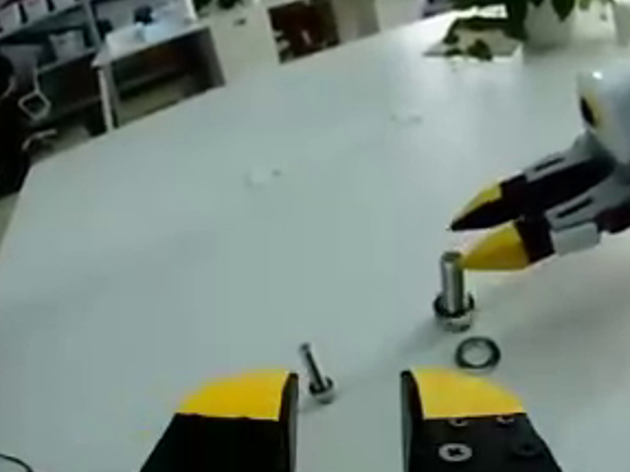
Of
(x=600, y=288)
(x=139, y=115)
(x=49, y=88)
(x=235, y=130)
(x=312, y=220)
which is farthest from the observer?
(x=49, y=88)

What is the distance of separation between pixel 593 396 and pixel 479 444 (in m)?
0.266

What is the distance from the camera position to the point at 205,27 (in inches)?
104.78

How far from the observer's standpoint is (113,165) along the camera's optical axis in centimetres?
87.1

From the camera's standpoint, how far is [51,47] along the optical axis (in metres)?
3.964

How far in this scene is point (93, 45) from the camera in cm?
413.3

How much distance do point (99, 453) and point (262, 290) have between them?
0.744 ft

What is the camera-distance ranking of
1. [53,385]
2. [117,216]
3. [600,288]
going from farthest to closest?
[117,216], [53,385], [600,288]

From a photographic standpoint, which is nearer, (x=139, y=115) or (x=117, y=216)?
(x=117, y=216)

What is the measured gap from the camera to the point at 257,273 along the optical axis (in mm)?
487

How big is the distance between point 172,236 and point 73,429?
298mm

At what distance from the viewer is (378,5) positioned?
302.8 centimetres

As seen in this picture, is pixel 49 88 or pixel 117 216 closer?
pixel 117 216

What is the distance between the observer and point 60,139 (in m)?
3.615

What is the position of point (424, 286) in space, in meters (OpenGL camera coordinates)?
(0.099, -0.047, -0.413)

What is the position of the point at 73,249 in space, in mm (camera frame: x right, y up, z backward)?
(-357, -30, -624)

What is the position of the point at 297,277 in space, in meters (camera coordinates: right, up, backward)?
(-0.018, -0.042, -0.467)

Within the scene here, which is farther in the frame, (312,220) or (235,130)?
(235,130)

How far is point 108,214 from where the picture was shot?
27.15 inches

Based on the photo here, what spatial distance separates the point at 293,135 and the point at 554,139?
1.395ft

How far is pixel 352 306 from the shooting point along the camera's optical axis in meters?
0.417

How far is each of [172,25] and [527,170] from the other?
3.041m

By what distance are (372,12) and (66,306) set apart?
10.417 feet
